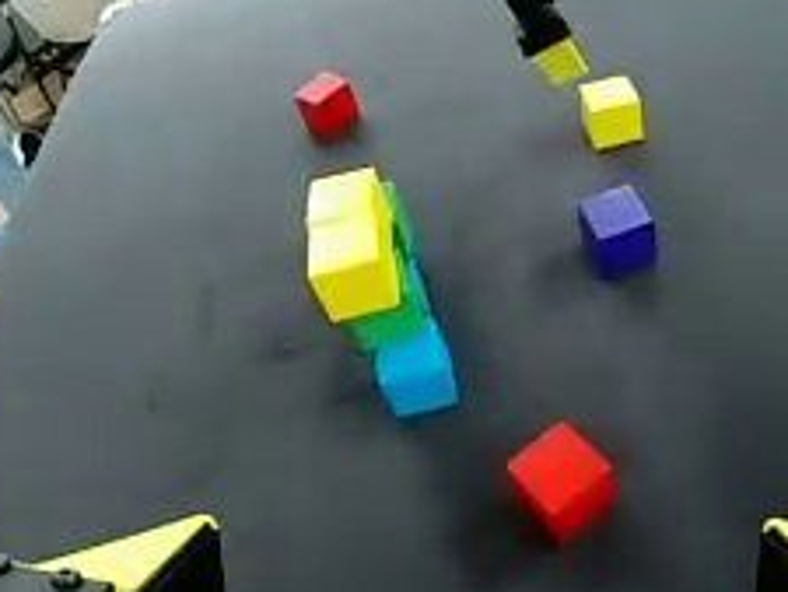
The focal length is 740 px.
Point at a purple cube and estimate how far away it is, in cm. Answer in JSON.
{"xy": [618, 225], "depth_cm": 35.7}
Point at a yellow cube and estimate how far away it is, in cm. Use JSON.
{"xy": [355, 278], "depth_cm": 29.2}
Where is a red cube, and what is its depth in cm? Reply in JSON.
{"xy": [565, 474], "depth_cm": 27.5}
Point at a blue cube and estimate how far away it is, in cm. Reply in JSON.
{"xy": [418, 383], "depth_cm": 32.5}
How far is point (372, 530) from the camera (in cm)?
30.3
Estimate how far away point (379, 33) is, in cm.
60.5
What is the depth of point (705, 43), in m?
0.504
